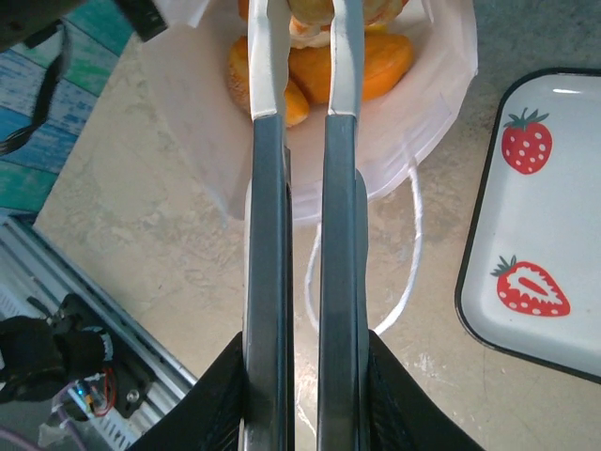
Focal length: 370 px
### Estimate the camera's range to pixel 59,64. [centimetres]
17 cm

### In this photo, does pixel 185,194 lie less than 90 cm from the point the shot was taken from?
yes

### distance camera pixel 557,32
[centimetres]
36 cm

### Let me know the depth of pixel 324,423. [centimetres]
7 cm

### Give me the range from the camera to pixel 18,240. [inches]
24 in

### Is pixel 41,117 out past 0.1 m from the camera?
yes

